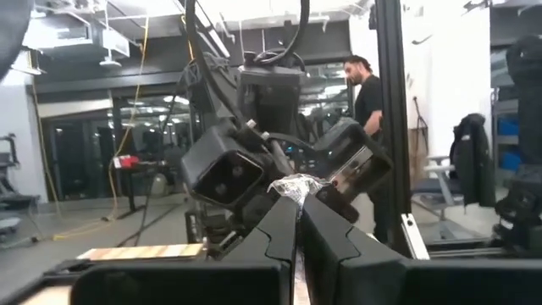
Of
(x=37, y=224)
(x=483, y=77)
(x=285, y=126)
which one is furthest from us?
(x=37, y=224)

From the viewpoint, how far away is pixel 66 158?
4620mm

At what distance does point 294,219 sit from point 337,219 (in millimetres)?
13

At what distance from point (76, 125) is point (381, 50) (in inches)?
213.47

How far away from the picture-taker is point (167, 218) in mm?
3902

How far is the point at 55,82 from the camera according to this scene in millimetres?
4548

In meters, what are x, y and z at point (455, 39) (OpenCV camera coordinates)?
(2.567, -1.627, 3.815)

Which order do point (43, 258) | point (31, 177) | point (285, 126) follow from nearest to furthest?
1. point (285, 126)
2. point (43, 258)
3. point (31, 177)

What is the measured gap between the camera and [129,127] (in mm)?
4637

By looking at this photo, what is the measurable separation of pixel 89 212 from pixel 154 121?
1795 millimetres

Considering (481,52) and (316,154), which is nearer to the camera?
(316,154)

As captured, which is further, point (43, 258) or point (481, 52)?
point (481, 52)

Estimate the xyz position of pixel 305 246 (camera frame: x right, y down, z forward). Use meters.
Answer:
(0.010, 0.029, 0.088)

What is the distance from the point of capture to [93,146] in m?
4.63

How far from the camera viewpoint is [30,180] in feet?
14.29

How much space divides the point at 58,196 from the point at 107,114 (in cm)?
162.7

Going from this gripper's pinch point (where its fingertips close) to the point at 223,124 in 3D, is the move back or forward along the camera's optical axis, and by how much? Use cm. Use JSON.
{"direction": "forward", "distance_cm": 9.2}

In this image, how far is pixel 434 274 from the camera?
0.115 ft

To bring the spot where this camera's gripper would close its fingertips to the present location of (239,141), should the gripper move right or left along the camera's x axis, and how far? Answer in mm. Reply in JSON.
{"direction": "left", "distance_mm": 34}

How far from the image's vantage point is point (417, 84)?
4508mm

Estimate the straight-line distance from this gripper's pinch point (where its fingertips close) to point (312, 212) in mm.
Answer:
24

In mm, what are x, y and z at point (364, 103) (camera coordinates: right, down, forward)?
(651, -363, 1939)

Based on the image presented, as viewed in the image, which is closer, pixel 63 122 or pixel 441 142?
pixel 441 142

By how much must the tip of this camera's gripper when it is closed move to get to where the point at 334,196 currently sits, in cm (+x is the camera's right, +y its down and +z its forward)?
(3.2, 0.9, 7.7)

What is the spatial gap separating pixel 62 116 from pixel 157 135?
1629mm

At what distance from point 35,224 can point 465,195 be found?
531.6cm

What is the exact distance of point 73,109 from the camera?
15.095 ft
